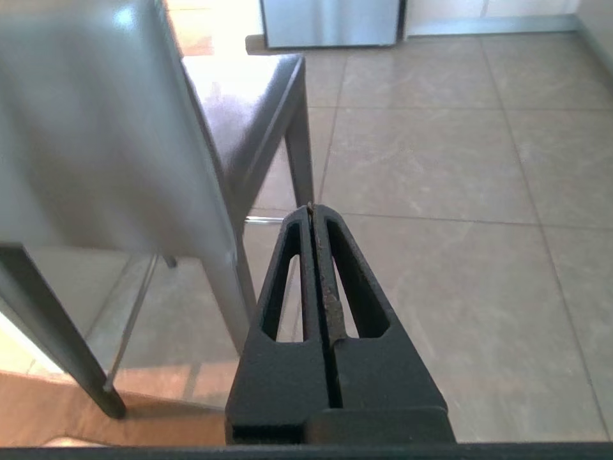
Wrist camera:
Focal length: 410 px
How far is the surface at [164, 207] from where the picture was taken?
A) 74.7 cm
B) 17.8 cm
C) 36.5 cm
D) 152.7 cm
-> C) 36.5 cm
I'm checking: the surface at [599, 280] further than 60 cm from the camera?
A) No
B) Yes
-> B) Yes
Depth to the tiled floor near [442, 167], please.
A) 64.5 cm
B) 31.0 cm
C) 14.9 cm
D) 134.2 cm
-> D) 134.2 cm
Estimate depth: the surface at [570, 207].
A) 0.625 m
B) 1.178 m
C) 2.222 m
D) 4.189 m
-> B) 1.178 m
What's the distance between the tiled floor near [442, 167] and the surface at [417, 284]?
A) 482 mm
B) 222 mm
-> A) 482 mm
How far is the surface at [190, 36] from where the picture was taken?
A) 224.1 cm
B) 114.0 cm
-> A) 224.1 cm
